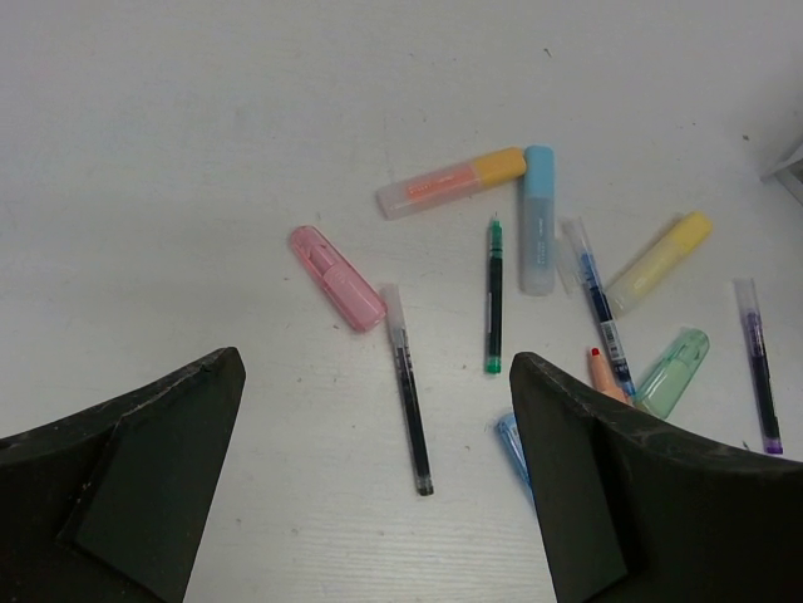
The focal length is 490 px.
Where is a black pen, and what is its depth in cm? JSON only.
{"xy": [397, 327], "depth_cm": 34.0}
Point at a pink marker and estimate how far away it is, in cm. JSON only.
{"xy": [353, 295], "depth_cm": 33.1}
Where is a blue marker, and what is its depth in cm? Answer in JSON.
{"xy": [572, 226], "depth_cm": 39.4}
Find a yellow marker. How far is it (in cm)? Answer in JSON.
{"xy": [695, 226], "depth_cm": 40.0}
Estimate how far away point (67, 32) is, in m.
0.35
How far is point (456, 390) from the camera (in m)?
0.34
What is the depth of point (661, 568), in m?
0.07
